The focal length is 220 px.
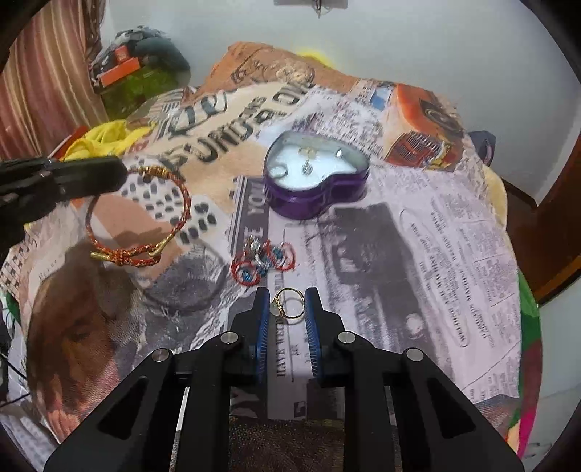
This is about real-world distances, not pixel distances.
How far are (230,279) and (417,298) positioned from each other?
12.9cm

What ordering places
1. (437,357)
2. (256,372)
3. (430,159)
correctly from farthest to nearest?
(430,159)
(437,357)
(256,372)

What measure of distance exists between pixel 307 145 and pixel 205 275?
169 millimetres

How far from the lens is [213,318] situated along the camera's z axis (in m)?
0.127

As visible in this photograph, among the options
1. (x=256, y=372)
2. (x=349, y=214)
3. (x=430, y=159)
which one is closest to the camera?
(x=256, y=372)

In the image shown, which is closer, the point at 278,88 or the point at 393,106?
the point at 278,88

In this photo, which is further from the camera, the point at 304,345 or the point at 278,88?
the point at 278,88

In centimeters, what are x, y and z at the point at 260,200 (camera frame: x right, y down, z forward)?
(-2.1, -3.7, 20.5)

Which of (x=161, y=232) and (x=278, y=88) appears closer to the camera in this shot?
(x=161, y=232)

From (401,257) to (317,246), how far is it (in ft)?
0.218

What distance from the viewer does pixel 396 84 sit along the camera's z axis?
0.528m

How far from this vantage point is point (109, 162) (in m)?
0.085

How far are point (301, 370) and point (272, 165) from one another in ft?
0.547

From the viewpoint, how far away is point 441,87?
32.39 inches

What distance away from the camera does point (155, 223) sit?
0.501 feet

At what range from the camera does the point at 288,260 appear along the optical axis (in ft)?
0.521

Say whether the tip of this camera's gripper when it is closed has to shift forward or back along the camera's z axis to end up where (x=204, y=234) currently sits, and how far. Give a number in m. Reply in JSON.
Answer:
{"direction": "forward", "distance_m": 0.035}

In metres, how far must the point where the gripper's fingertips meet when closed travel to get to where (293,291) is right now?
0.014

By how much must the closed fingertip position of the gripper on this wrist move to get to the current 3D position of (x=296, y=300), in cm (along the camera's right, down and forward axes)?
(0.7, 0.1, 0.8)

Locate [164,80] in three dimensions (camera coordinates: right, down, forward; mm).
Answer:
(-864, -1165, 1150)

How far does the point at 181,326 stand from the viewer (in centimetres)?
11.9

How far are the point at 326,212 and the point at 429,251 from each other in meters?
0.096

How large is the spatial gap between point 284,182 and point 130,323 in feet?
0.513

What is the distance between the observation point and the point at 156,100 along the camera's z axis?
831mm

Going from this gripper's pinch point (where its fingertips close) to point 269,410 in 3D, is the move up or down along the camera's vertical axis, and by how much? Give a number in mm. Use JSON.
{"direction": "down", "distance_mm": 50}

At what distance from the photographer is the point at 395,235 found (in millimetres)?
170

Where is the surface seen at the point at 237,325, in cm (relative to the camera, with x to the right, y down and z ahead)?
(-1.8, 3.4, 8.4)
